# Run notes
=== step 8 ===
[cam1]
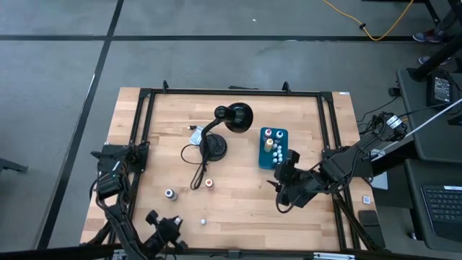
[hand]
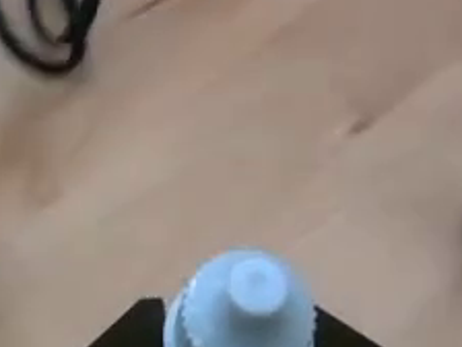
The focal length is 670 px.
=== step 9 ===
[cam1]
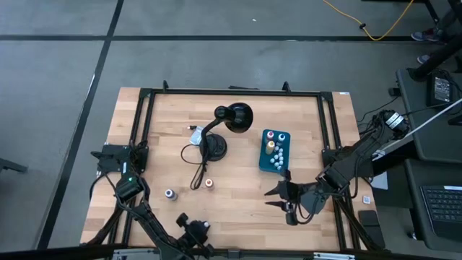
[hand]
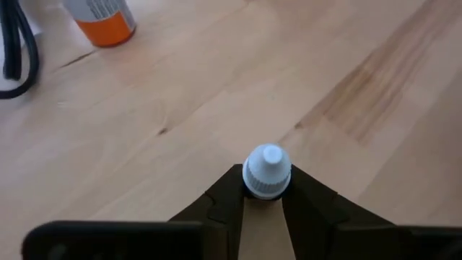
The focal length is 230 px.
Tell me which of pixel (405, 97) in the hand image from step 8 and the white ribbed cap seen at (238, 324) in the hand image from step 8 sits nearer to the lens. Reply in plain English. Looks like the white ribbed cap seen at (238, 324) in the hand image from step 8.
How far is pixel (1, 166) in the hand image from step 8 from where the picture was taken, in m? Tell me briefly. Roughly 0.213 metres.
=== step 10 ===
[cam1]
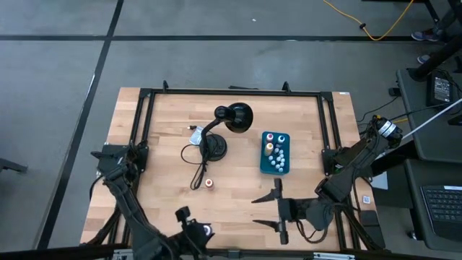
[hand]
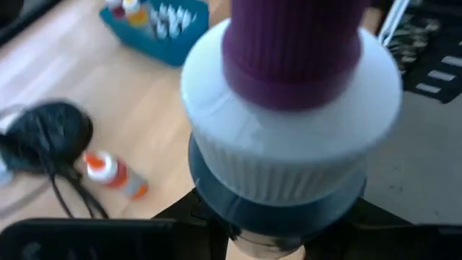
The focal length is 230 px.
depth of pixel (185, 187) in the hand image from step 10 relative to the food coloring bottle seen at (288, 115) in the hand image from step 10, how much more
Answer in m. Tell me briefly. 0.286 metres.
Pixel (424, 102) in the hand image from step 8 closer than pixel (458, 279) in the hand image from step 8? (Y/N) N
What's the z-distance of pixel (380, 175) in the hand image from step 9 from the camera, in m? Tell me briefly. Around 0.118 metres.
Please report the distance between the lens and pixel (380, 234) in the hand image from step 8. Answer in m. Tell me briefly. Looks like 0.195 metres.
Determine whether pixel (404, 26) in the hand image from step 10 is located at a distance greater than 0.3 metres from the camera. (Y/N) Y
